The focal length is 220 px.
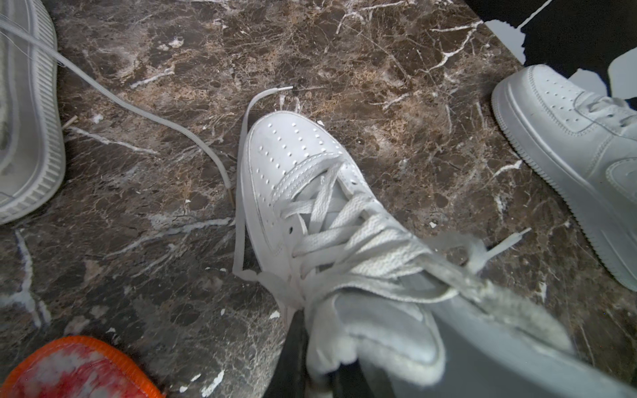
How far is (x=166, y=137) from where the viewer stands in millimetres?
211

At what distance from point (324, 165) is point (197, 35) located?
0.236 metres

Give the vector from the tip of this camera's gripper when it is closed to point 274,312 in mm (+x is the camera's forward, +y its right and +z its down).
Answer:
(88, -31, 41)

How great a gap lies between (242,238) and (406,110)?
0.783 feet

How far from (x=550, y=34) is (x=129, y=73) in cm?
61.4

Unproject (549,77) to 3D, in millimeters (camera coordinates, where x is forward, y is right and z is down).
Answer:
(263, 279, -127)

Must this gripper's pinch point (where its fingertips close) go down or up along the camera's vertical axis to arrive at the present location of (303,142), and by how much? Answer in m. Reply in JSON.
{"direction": "up", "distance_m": 0.082}

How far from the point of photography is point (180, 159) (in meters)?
0.207

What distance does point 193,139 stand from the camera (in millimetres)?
213

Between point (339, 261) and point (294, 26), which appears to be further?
point (294, 26)

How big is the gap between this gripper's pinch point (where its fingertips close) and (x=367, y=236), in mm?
40

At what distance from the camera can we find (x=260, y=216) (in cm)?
14.5

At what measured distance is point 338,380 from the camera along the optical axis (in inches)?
2.40

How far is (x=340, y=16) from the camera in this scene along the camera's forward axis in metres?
0.310

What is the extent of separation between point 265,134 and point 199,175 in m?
0.087

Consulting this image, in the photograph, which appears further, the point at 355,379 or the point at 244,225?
the point at 244,225

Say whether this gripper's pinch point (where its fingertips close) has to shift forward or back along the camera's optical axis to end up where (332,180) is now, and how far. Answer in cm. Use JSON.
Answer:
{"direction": "forward", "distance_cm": 3.0}

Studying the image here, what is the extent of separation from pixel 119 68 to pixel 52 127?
0.081 meters

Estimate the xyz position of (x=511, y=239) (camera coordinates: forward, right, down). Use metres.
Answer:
(0.249, 0.222, 0.049)

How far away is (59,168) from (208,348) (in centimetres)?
17.5

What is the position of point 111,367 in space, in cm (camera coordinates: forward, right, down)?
(14.8, -13.3, 10.9)

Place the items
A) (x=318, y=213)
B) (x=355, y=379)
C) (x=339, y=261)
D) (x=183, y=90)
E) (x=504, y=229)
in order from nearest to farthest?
(x=355, y=379), (x=339, y=261), (x=318, y=213), (x=183, y=90), (x=504, y=229)

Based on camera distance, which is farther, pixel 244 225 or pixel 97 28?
pixel 97 28

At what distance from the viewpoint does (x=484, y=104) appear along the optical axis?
31.1 cm

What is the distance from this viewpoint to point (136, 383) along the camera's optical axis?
147mm

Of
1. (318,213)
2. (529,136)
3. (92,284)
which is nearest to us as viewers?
(318,213)

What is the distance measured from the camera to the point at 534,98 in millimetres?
263
